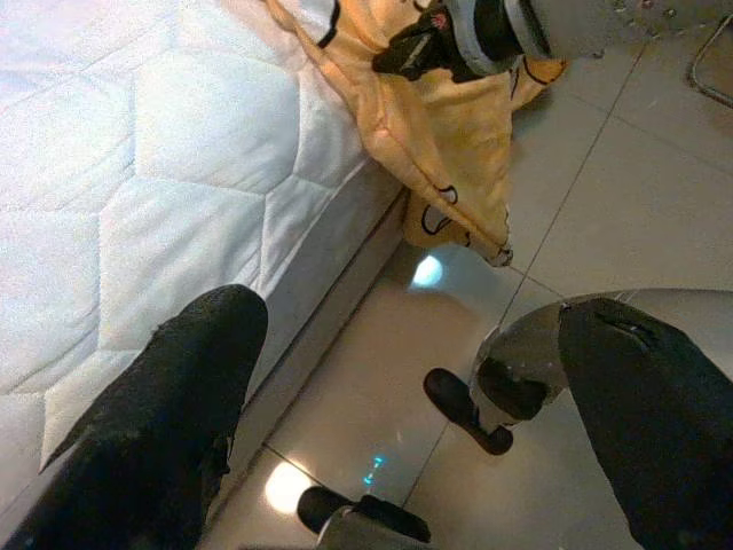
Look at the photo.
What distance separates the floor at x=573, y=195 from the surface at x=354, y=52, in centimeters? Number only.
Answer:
82.1
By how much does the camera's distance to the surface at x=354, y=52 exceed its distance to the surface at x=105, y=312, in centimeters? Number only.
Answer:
8.6
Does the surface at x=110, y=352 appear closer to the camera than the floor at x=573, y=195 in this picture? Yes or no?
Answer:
Yes.
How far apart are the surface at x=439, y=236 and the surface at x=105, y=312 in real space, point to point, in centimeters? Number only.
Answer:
54.8
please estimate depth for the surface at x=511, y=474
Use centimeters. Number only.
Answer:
80.7
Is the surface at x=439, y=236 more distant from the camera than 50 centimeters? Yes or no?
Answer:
Yes.
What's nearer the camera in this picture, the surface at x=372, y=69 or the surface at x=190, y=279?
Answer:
surface at x=190, y=279
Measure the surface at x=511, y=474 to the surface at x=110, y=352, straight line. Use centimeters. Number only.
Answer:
72.0
